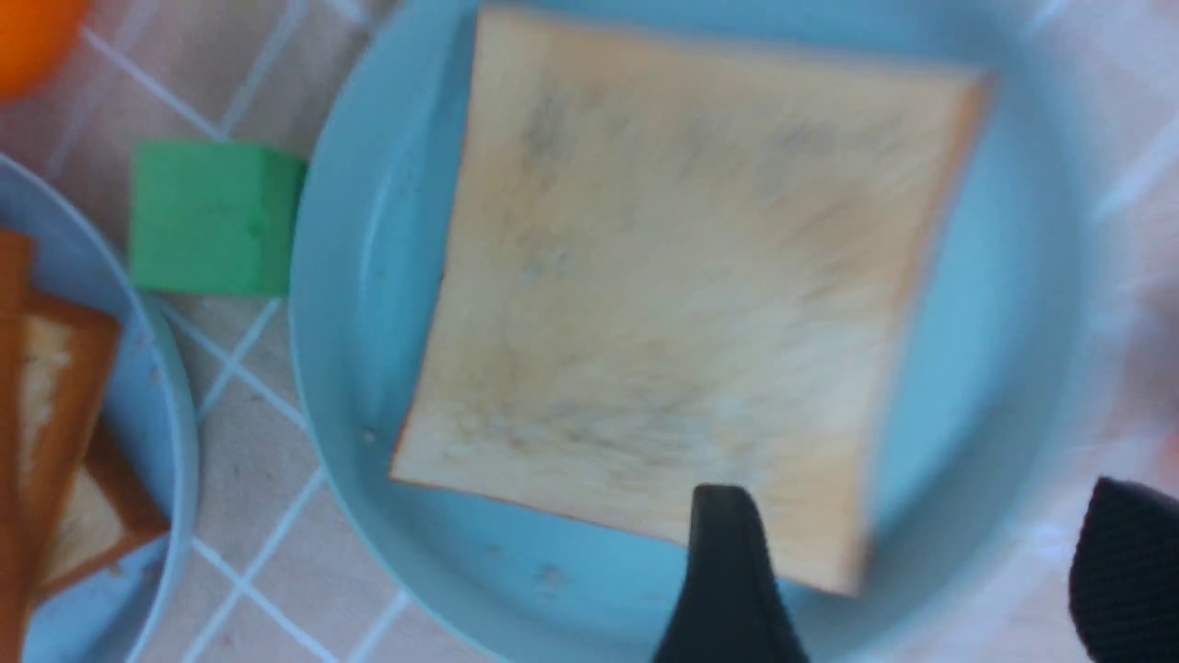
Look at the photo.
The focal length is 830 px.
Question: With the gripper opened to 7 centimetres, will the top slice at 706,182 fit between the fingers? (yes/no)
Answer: no

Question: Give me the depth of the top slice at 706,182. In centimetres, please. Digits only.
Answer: 18.6

